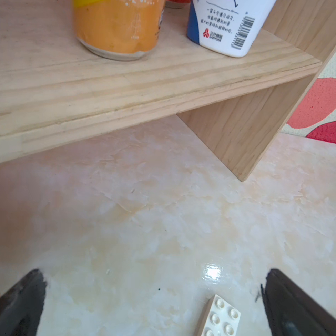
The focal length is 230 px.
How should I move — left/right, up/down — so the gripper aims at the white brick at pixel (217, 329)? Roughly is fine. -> 0.06 meters right / 0.18 meters down
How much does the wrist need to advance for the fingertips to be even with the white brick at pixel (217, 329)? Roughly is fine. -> 0.07 meters
